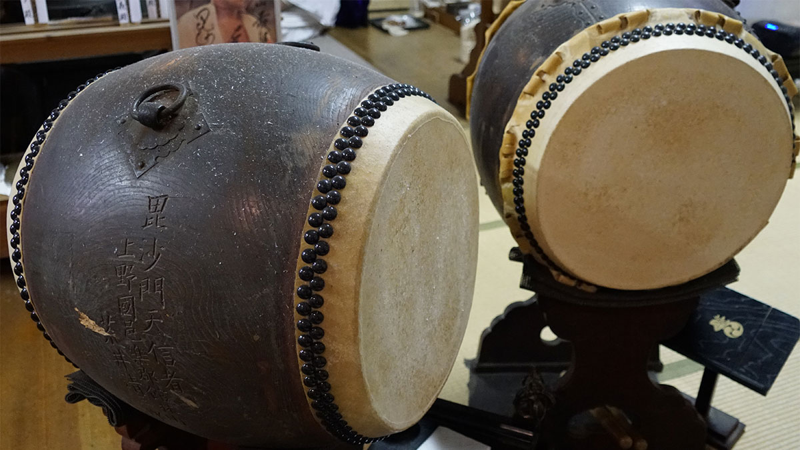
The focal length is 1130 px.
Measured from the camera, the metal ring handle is 1.25 m away.
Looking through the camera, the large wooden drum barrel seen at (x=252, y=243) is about 1.24 m away.
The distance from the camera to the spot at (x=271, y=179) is 1.25 m.
